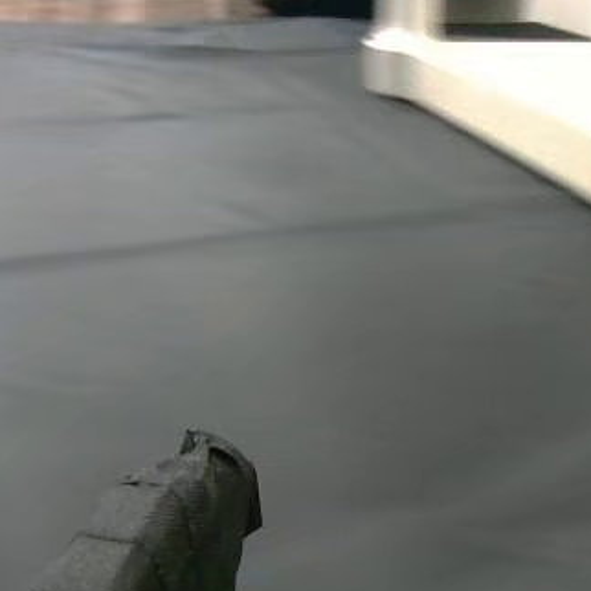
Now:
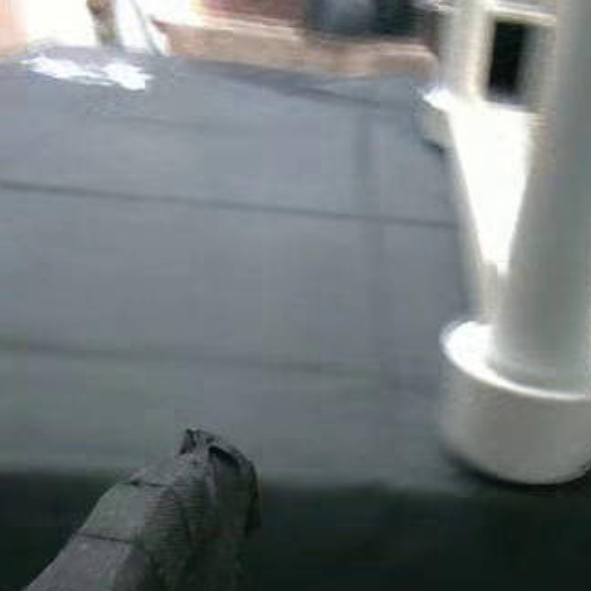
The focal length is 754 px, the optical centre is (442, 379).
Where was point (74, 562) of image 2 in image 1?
on the gripper
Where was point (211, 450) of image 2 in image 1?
on the gripper
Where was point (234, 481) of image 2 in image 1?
on the gripper
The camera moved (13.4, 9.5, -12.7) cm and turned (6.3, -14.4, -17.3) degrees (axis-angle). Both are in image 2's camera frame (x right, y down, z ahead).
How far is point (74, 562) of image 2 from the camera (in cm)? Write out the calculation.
Same point in image 1: it moves with the camera, so can't triangulate
Depth by eye ≈ 7.0 cm
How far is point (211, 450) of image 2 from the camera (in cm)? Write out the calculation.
Same point in image 1: it moves with the camera, so can't triangulate
Depth by eye ≈ 9.4 cm
